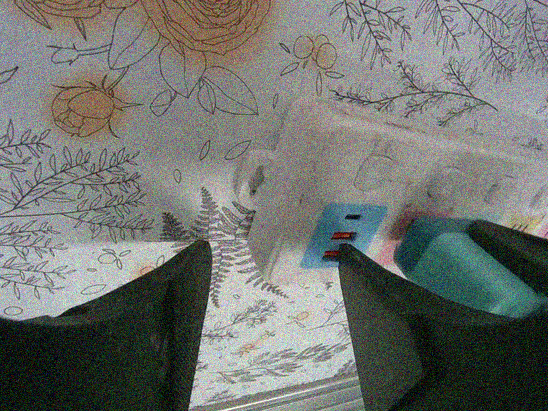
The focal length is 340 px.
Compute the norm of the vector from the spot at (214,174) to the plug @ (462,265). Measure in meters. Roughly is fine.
About 0.10 m.
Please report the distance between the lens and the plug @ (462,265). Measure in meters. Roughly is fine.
About 0.12 m.
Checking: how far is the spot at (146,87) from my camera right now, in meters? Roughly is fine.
About 0.11 m.
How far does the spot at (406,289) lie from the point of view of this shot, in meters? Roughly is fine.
About 0.09 m.
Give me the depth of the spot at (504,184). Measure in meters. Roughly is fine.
About 0.16 m.
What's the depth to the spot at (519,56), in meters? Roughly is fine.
About 0.16 m.
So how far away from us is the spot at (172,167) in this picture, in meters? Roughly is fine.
About 0.13 m.
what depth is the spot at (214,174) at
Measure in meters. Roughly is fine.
About 0.14 m.
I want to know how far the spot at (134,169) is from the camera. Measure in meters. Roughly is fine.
About 0.13 m.
